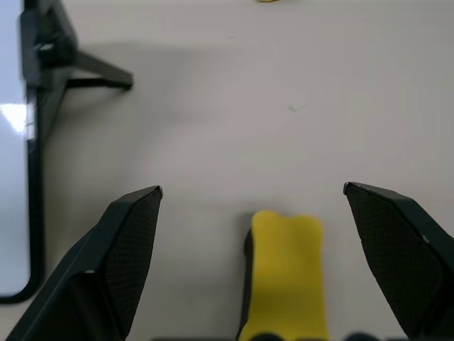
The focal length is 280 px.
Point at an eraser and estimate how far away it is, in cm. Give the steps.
Location: (285, 273)
Opposite edges: (245, 275), (323, 275)
Apparent size = 323 - 245 = 78 px
Actual size ≈ 3.5 cm
Distance from the camera = focal length · actual size / apparent size = 280 · 3.5 / 78 = 12.6 cm
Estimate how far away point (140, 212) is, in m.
0.081
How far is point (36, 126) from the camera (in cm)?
11.8
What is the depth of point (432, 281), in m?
0.062
